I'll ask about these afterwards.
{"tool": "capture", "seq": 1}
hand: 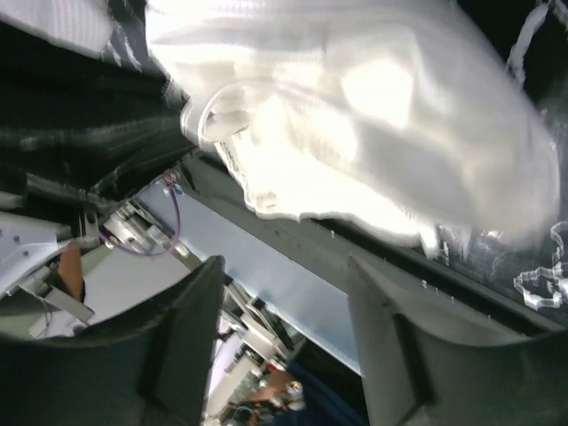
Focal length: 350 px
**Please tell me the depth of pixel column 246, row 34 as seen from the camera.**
~10.8 centimeters

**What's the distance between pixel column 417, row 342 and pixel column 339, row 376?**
~111.0 centimeters

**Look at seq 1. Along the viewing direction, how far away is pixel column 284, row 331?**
~100.3 centimeters

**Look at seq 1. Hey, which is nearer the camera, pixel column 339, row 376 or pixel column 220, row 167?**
pixel column 220, row 167

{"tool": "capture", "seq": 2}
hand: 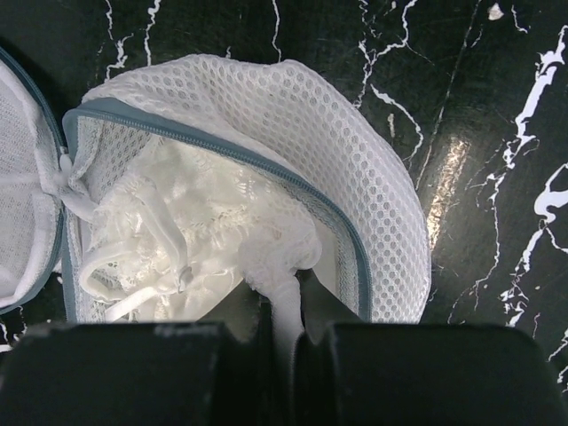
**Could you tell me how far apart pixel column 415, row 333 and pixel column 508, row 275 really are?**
~20.4 centimeters

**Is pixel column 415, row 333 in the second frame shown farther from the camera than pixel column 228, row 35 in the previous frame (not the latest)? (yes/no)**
no

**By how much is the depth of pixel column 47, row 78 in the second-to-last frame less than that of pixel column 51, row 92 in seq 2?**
3.9 centimeters

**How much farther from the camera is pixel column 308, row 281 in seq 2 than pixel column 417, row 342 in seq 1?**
4.1 centimeters

